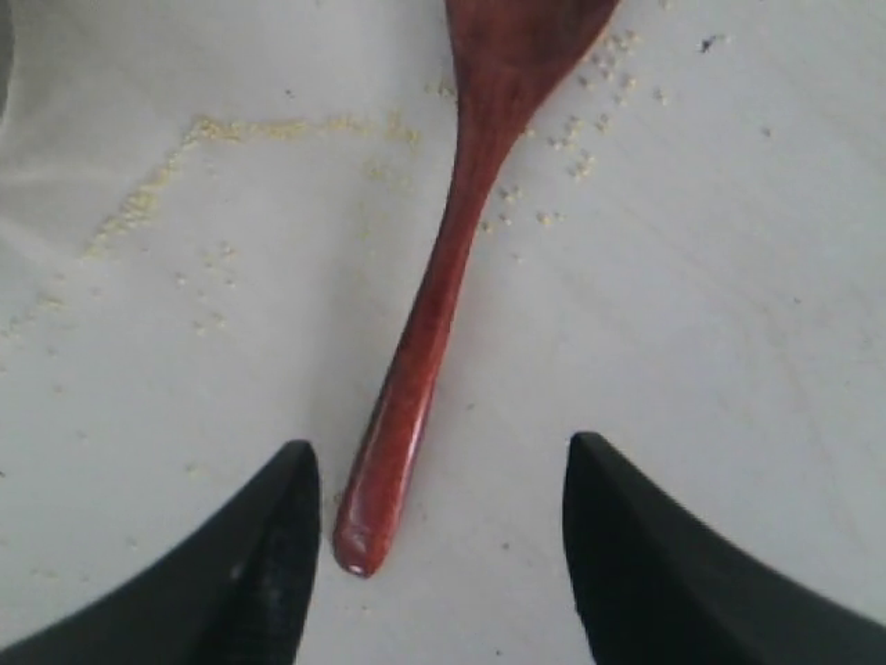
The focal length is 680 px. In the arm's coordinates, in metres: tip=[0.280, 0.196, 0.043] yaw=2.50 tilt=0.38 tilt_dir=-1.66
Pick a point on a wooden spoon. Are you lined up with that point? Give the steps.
Wooden spoon: pixel (515, 47)
Spot straight below the gripper: (476, 425)
Offset right in the picture ≈ 0.009 m
Offset up in the picture ≈ 0.090 m
Picture right, in the arm's axes = (cos(yaw), sin(yaw)) = (cos(2.50), sin(2.50)) = (-0.801, 0.598)
Picture up, in the arm's axes = (-sin(yaw), cos(yaw)) = (-0.598, -0.801)
Move = offset right * picture right + offset up * picture up = 0.009 * (-0.801, 0.598) + 0.090 * (-0.598, -0.801) = (-0.061, -0.067) m
Target = tip + move = (0.280, 0.196) + (-0.061, -0.067) = (0.219, 0.129) m
Length of the move = sqrt((-0.061)^2 + (-0.067)^2) = 0.091 m
Lined up (within 0.02 m)? 0.091 >= 0.02, so no
